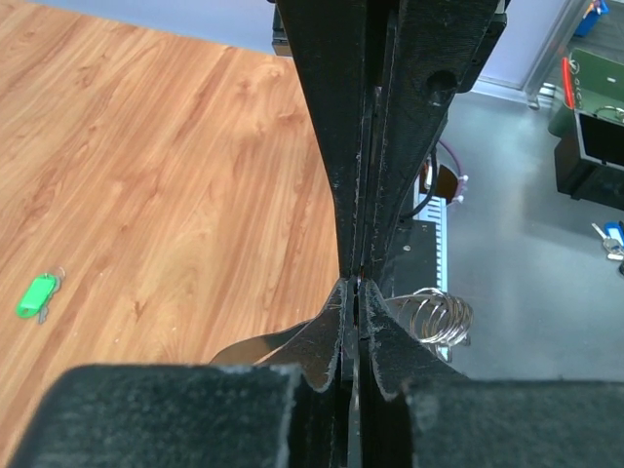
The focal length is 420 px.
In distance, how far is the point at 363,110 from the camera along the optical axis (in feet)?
0.356

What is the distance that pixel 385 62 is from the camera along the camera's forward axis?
0.099m

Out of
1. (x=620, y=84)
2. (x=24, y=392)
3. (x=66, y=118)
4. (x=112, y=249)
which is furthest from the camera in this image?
(x=620, y=84)

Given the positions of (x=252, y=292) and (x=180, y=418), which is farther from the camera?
(x=252, y=292)

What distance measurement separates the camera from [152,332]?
45.0 centimetres

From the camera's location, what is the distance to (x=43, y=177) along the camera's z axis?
55.7cm

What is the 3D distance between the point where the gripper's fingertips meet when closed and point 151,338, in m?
0.357

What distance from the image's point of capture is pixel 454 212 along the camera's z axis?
57.4 centimetres

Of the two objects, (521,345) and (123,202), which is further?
(123,202)

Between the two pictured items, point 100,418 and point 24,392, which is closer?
point 100,418

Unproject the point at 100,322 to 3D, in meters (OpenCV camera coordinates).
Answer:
(-0.213, 0.090, 0.453)

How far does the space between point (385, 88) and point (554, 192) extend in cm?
62.3

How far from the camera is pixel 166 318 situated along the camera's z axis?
0.459 metres

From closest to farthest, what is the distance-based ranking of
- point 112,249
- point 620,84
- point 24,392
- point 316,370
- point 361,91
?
1. point 316,370
2. point 361,91
3. point 24,392
4. point 112,249
5. point 620,84

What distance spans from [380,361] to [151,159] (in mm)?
571

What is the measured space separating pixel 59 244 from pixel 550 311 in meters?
0.582

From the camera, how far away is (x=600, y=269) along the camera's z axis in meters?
0.535

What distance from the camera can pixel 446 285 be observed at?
0.502 metres

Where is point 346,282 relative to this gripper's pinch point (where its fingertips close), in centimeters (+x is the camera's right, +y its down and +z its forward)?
(-0.4, -0.3, -0.8)

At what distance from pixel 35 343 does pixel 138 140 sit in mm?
291

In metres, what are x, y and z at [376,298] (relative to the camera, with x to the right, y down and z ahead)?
(0.019, 0.019, 0.123)

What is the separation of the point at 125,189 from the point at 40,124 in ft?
0.555

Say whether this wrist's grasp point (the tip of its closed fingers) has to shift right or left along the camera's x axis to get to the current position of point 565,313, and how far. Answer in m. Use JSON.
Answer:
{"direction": "right", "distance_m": 0.300}

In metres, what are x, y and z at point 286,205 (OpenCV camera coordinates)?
(-0.032, -0.038, 0.560)

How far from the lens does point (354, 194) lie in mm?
126

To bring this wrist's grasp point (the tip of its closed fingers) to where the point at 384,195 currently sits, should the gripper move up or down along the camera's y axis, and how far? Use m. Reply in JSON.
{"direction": "up", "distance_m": 0.030}

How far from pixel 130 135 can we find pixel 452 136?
48.3cm
